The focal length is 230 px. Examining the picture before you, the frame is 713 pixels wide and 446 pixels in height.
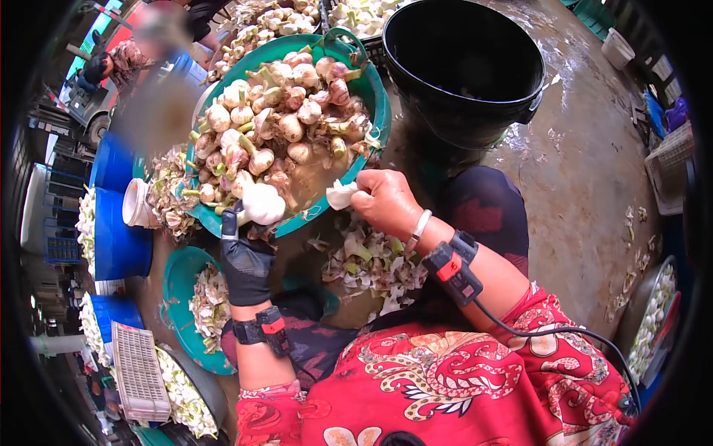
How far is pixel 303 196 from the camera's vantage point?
45.5 cm

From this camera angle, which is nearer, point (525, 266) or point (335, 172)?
point (525, 266)

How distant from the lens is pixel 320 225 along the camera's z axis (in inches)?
30.80

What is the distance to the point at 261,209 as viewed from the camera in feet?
0.903

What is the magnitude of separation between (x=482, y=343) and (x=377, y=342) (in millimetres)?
142

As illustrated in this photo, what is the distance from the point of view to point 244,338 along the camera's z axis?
0.849 feet

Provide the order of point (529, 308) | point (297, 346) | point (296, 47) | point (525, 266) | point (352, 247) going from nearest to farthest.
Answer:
point (529, 308), point (525, 266), point (297, 346), point (296, 47), point (352, 247)

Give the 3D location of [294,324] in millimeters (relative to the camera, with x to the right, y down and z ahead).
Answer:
(-125, 227, 425)

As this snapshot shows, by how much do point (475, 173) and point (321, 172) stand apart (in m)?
0.289

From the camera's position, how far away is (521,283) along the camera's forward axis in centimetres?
21.4

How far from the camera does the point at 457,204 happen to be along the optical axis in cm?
29.6

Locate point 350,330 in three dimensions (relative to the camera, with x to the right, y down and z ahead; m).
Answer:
(-0.010, 0.252, 0.452)

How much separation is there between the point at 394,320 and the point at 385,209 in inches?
8.22

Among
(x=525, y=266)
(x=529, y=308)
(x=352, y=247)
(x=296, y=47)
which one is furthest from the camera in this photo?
(x=352, y=247)

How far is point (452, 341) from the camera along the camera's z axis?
0.218 m

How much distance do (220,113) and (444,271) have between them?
0.521m

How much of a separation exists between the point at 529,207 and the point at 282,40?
93.1 cm

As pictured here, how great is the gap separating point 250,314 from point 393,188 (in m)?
0.258

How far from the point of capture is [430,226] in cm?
25.7

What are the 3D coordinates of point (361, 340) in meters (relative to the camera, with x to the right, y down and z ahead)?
(0.011, 0.197, 0.319)

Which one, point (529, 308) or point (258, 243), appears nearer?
point (529, 308)

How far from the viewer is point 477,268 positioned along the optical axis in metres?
0.230

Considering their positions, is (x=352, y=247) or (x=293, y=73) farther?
(x=352, y=247)
